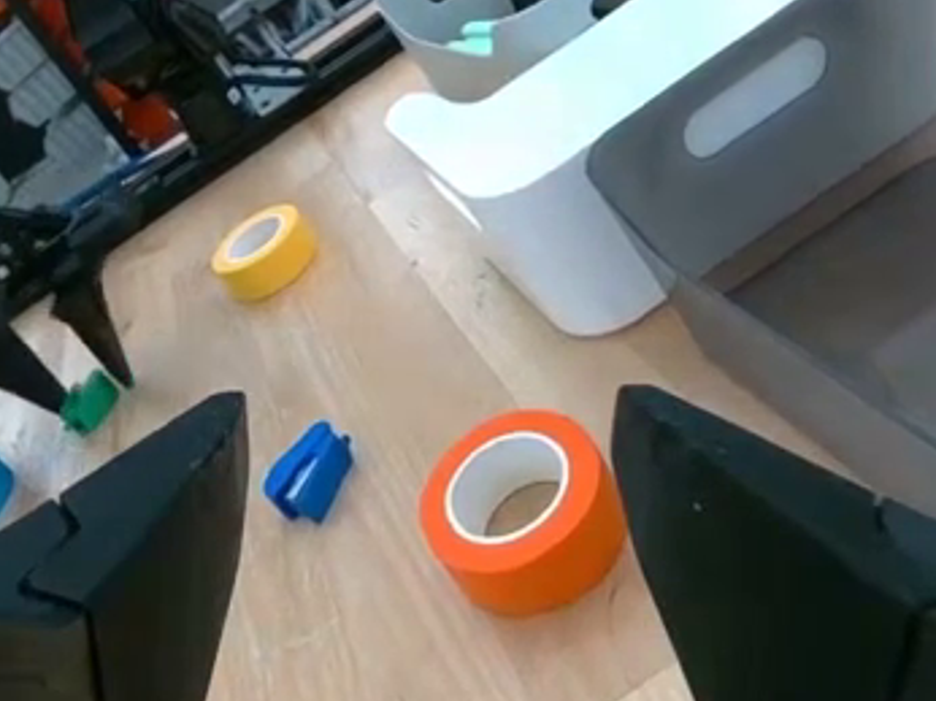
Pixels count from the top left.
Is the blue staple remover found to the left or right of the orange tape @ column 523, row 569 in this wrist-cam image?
left
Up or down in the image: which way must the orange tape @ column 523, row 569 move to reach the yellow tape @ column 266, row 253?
up
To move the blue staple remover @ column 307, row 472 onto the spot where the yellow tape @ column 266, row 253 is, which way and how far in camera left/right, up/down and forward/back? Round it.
3 cm to the left, 9 cm up, 16 cm forward
